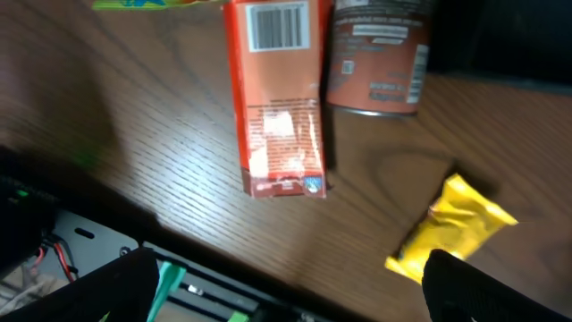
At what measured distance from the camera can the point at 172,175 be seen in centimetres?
25.9

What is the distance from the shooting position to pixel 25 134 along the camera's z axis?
9.46 inches

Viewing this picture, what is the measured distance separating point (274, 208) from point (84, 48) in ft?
0.669

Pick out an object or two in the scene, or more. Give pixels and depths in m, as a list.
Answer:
- red packet (278, 99): 0.199 m

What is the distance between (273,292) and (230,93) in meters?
0.202

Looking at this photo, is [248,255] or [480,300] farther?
[248,255]

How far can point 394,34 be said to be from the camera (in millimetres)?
172

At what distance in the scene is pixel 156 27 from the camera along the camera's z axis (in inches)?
8.71

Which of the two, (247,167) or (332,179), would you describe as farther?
(332,179)

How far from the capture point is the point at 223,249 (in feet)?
0.943

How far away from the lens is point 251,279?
301 mm

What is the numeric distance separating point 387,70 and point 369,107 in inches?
0.98

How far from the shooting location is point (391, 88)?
18.2 cm

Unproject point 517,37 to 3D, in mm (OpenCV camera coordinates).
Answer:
(190, -103, 238)

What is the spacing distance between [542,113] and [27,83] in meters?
0.442

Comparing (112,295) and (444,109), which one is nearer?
(112,295)

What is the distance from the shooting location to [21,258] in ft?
0.738

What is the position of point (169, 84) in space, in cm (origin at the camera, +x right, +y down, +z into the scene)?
(-9.7, -6.2, 23.5)
